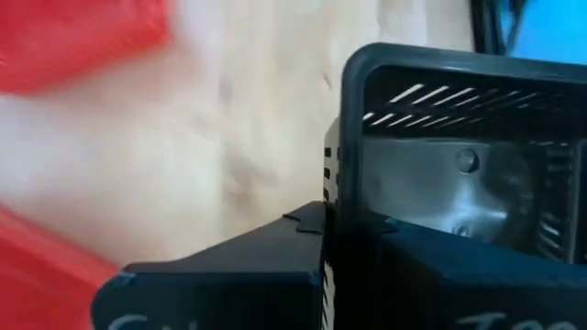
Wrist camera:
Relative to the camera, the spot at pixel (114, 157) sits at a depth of 9.7 in.
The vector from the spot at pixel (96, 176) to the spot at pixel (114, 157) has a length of 0.8 in.
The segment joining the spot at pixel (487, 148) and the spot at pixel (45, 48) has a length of 13.1 in.
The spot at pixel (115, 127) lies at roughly 9.8 in from the camera.
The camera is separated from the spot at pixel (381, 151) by 6.2 in.
